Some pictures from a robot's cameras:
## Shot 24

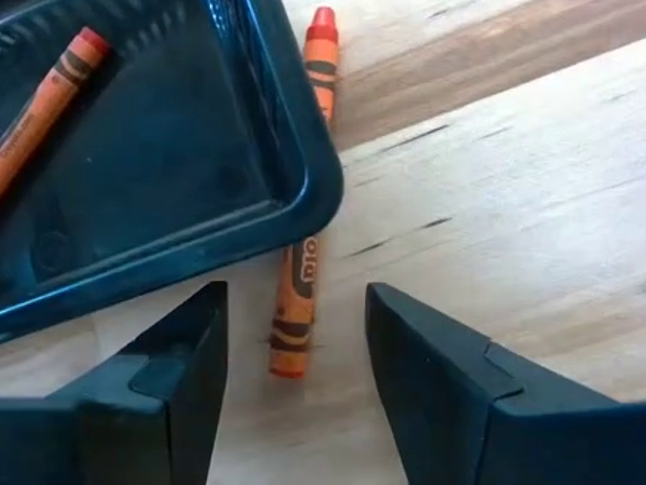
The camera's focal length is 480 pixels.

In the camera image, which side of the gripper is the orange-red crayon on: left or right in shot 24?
Left.

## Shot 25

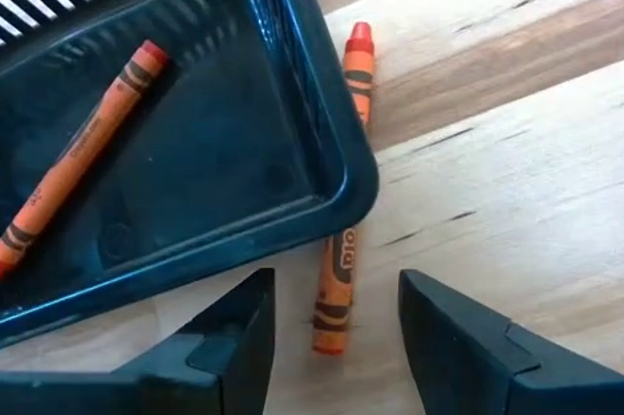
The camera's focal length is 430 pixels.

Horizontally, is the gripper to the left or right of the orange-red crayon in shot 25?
Right.

